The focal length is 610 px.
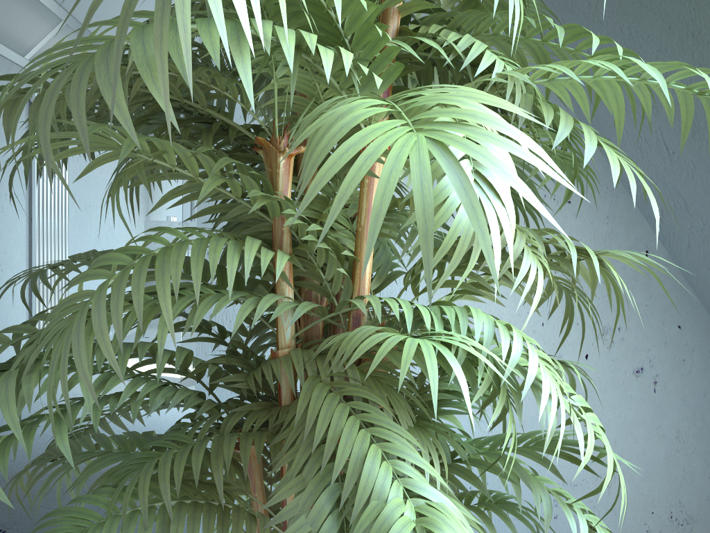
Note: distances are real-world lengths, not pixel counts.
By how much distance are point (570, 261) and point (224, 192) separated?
1.54ft

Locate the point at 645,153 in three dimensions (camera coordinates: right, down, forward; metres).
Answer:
(0.79, -0.31, 1.68)

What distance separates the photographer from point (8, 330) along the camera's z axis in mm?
701

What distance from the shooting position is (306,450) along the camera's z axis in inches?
24.6

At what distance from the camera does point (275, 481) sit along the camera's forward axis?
2.93 ft

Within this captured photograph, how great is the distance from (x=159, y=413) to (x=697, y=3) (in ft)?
4.14

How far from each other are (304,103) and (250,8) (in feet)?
0.50

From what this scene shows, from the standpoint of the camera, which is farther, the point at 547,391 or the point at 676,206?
the point at 676,206

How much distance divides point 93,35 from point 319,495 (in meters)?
0.45

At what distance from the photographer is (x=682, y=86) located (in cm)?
72

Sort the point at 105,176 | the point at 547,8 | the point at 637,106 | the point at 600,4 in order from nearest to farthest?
the point at 547,8 → the point at 600,4 → the point at 637,106 → the point at 105,176

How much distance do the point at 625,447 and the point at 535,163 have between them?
190 cm

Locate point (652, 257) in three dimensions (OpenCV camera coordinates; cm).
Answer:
(93, -3, 192)

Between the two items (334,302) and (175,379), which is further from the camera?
(175,379)

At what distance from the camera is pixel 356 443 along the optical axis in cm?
60

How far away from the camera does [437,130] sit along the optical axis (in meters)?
0.36

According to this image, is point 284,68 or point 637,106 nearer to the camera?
point 284,68

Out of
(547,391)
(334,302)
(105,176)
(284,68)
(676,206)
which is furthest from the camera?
(105,176)

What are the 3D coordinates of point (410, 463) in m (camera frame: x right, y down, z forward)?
(0.06, 0.21, 0.64)

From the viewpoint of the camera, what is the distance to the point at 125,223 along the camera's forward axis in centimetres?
70

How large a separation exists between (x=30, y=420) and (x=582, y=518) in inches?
26.5

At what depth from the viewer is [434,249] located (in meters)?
0.81

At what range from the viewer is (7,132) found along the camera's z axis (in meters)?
0.73
